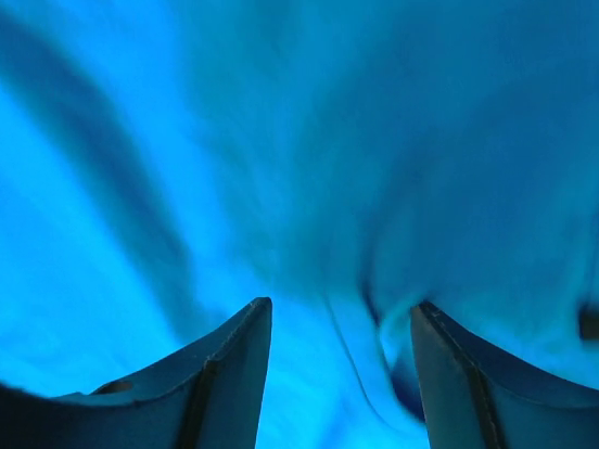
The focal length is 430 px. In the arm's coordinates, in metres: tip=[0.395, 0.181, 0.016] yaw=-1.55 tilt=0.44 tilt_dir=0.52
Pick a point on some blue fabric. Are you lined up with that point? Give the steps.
Blue fabric: at (352, 156)
Going straight down, the gripper lands at: (345, 296)
Error right in the picture ≈ 0.004 m
Error up in the picture ≈ 0.053 m
Picture right, in the arm's axes = (cos(yaw), sin(yaw)) = (cos(-1.55), sin(-1.55)) = (0.021, -1.000)
Picture up, in the arm's axes = (-sin(yaw), cos(yaw)) = (1.000, 0.021)
Move = error right × picture right + error up × picture up = 0.004 × (0.021, -1.000) + 0.053 × (1.000, 0.021) = (0.053, -0.003) m
Target = tip + move = (0.395, 0.181) + (0.053, -0.003) = (0.448, 0.178) m
Distance to move = √(0.053² + (-0.003)²) = 0.053 m
Lined up (within 0.02 m)? 0.053 ≥ 0.02, so no
